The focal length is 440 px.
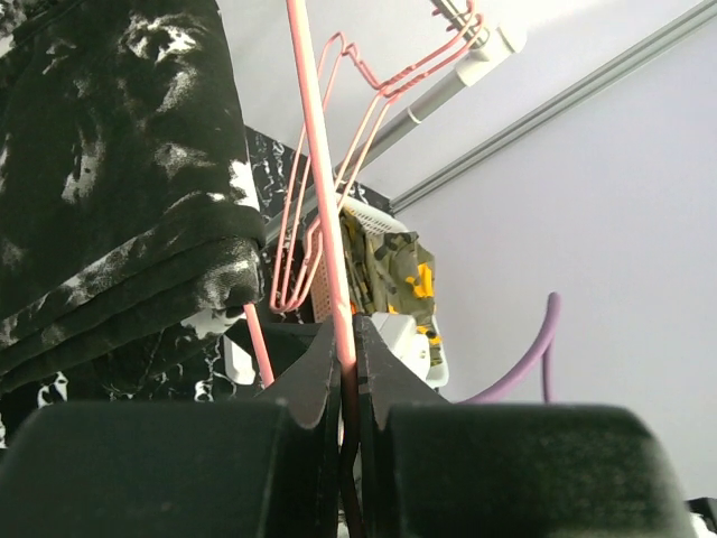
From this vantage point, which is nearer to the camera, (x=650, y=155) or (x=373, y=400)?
(x=373, y=400)

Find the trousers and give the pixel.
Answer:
(113, 168)

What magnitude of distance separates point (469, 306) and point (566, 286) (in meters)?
0.21

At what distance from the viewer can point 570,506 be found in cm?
3.0

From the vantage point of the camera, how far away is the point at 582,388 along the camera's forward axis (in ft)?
2.64

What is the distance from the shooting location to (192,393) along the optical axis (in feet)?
1.78

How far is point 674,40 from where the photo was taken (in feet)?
2.69

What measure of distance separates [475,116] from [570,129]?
20.1 centimetres

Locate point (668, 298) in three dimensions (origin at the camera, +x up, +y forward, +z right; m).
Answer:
(-0.044, 0.748, 0.534)

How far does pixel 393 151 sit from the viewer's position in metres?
1.00

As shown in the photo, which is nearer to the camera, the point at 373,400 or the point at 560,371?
the point at 373,400

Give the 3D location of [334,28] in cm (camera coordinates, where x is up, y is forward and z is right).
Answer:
(39.3, 69.8, -4.1)

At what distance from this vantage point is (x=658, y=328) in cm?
74.9

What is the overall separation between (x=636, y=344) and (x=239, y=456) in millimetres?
892

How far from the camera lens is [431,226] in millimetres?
1100

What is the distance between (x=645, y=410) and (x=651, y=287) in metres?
0.21

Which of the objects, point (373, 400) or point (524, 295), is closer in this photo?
point (373, 400)

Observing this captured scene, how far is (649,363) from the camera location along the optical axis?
0.75 m
